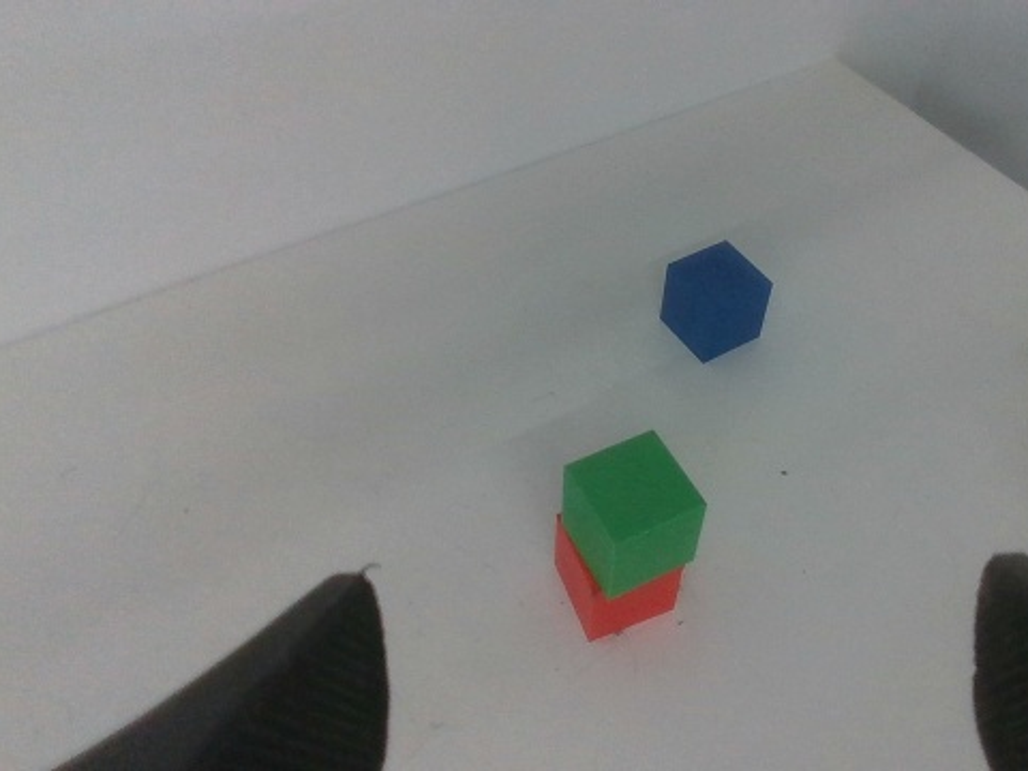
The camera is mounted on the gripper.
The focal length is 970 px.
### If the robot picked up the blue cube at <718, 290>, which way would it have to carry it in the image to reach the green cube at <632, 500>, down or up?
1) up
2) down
2) down

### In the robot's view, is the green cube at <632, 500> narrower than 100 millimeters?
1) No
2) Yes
2) Yes

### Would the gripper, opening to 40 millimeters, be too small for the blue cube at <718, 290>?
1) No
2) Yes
2) Yes

